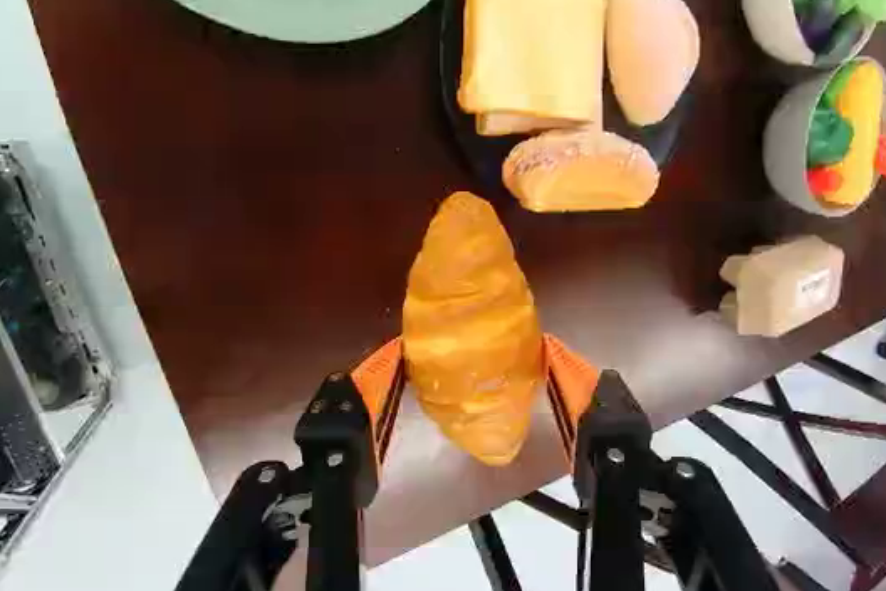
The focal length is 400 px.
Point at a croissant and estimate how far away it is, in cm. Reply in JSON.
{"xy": [472, 326], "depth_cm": 16.7}
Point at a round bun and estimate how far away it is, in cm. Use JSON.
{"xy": [651, 51], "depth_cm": 31.0}
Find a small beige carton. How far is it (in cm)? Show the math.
Position in the image: (791, 289)
Edges: (722, 302), (841, 274)
Size in pixels = √((841 − 722)² + (302 − 274)²) = 122 px
Actual size ≈ 13.7 cm
Distance = focal length × actual size ÷ size in pixels = 400 × 13.7 ÷ 122 = 44.9 cm
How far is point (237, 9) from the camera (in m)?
0.236
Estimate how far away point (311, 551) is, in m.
0.098
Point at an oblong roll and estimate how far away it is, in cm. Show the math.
Position in the image: (579, 173)
Edges: (502, 172), (656, 165)
Size in pixels = √((656 − 502)² + (172 − 165)²) = 154 px
Actual size ≈ 12.9 cm
Distance = focal length × actual size ÷ size in pixels = 400 × 12.9 ÷ 154 = 33.5 cm
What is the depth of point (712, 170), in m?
0.441
